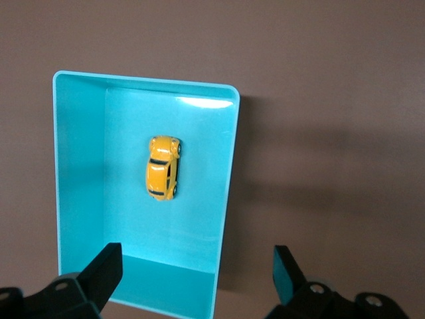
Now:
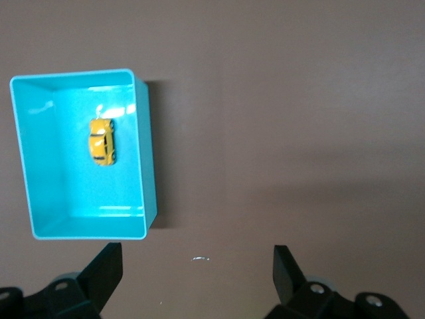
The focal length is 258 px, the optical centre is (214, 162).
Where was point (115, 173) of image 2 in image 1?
[173, 212]
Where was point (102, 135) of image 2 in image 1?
[166, 164]
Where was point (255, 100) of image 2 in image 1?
[398, 148]
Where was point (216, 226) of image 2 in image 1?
hidden
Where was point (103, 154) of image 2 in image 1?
[163, 189]
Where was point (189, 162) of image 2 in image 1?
[278, 216]
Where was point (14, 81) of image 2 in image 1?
[59, 75]
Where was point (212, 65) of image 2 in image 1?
[343, 87]
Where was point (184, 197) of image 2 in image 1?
[262, 260]
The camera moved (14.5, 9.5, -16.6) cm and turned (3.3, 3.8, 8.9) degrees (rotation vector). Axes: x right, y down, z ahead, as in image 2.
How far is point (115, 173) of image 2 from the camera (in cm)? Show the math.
Match in image 1: (173, 212)
Lens distortion: small
Without the rotation = (173, 212) rotated by (-3.3, -3.8, -8.9) degrees = (164, 236)
Shift in y = 236 − 173 = 63 px
Pixels from centre = 236 − 162 = 74 px
Depth = (focal length × move down − pixels from centre × move ahead) / shift = (258 × 9.5 − 74 × (-16.6)) / 63 = (2451 − (-1228.4)) / 63 = 3679.4 / 63 = 58.4 cm
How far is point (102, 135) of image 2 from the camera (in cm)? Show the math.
Match in image 1: (166, 164)
Lens distortion: small
Without the rotation = (166, 164) rotated by (-3.3, -3.8, -8.9) degrees = (150, 188)
Shift in y = 188 − 135 = 53 px
Pixels from centre = 188 − 162 = 26 px
Depth = (focal length × move down − pixels from centre × move ahead) / shift = (258 × 9.5 − 26 × (-16.6)) / 53 = (2451 − (-431.6)) / 53 = 2882.6 / 53 = 54.4 cm
